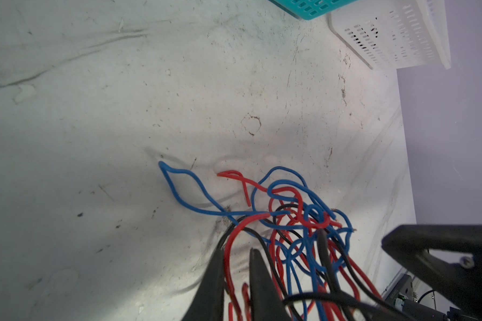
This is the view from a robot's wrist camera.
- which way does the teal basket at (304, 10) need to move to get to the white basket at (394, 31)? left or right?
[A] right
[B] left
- A
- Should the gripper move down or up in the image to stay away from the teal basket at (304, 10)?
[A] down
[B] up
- A
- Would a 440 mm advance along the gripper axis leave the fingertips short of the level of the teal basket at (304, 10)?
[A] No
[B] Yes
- A
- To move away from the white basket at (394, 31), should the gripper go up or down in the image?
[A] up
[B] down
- B
